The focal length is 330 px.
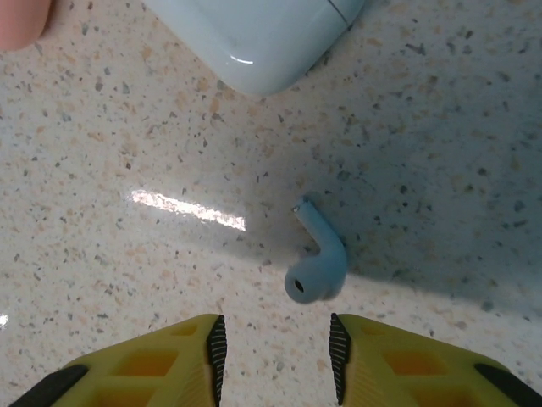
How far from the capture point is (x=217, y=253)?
0.390ft

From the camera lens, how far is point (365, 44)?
0.09m

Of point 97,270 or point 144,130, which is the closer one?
point 144,130

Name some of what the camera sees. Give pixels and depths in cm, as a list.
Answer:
- closed pale case (254,34): 7.3 cm

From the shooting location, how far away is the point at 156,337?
0.07m

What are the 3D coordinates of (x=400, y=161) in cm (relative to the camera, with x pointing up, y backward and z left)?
(1.3, -9.5, -3.7)

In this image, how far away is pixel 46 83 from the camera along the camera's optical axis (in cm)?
11.1

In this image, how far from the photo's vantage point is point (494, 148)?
0.289 feet

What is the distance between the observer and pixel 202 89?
0.329 feet

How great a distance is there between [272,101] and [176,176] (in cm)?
4.1

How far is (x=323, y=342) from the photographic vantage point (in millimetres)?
122

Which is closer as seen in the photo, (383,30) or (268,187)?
(383,30)

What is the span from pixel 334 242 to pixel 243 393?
8.3 cm

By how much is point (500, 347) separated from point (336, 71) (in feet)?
0.33

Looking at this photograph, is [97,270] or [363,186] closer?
[363,186]

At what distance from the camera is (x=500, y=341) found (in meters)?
0.11

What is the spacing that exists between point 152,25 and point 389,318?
0.392ft

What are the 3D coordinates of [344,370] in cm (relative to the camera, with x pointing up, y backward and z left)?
(-3.9, -7.8, -1.7)
